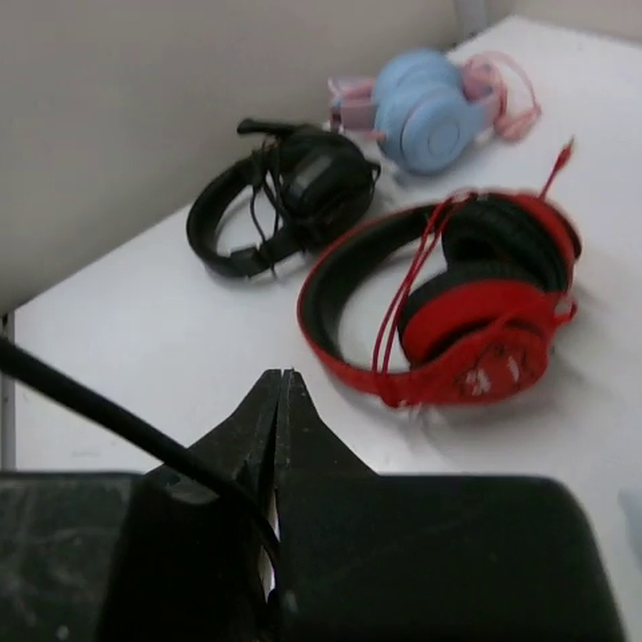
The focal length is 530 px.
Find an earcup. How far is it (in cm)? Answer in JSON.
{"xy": [470, 294], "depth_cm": 27.3}
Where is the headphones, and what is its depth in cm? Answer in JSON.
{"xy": [318, 187], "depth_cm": 43.1}
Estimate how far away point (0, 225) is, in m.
0.596
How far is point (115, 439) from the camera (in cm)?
41.5
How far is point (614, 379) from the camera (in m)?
0.305
